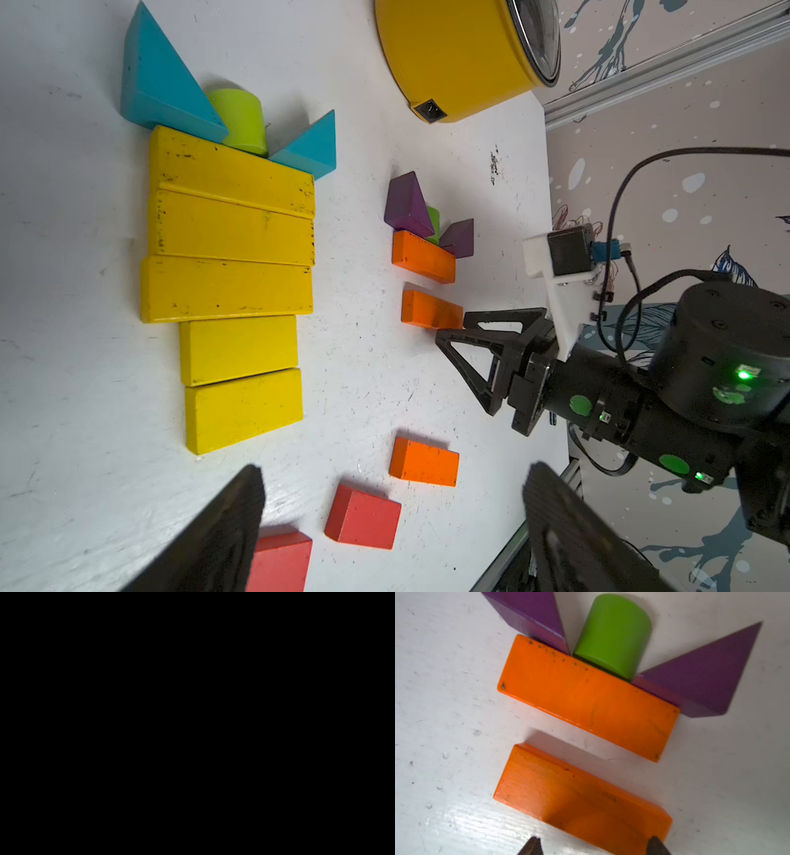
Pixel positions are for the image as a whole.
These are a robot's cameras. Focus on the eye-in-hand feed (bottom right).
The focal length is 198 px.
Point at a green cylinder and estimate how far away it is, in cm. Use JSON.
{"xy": [614, 632], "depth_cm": 9.6}
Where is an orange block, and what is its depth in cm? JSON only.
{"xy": [588, 697], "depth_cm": 9.8}
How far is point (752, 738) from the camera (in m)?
0.116
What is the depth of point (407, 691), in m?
0.112
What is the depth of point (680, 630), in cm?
11.3
